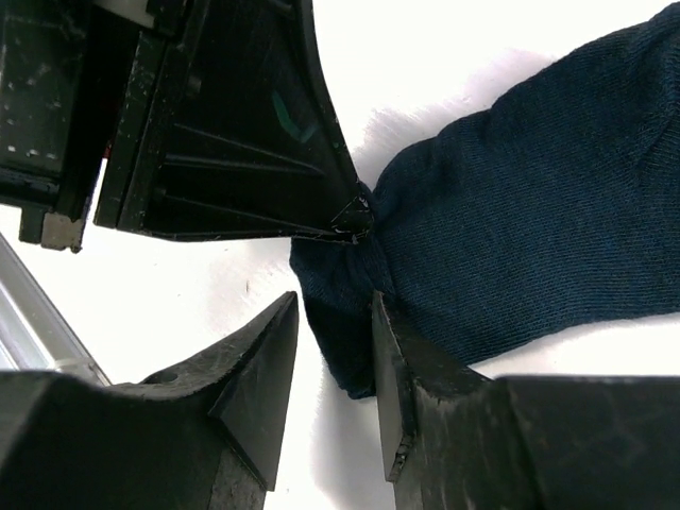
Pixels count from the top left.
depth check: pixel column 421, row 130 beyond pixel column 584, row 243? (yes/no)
yes

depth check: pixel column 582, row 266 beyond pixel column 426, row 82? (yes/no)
no

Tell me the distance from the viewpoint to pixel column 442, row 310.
14.1 cm

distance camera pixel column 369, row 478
14.7 cm

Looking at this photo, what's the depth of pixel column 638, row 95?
13.2 cm

